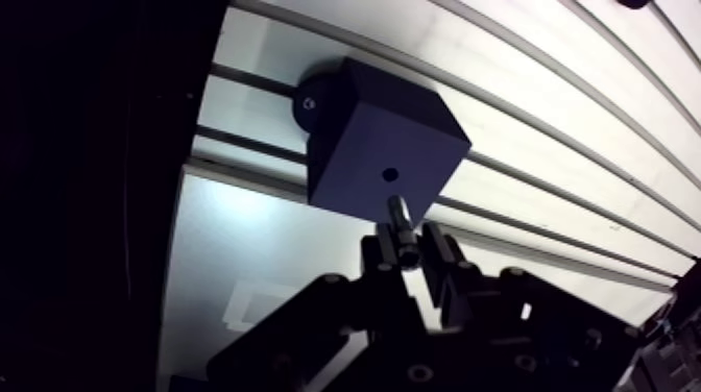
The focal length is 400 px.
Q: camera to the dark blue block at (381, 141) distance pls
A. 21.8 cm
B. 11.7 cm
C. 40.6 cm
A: A.
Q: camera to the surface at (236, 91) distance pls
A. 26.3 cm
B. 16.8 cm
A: A.
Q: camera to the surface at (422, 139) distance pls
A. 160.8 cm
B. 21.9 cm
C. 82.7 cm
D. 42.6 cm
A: B.
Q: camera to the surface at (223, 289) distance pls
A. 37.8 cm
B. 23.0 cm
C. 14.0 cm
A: A.
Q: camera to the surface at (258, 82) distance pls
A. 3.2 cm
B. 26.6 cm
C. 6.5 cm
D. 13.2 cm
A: B.
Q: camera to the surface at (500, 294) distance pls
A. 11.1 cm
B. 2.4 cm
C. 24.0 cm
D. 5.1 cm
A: A.
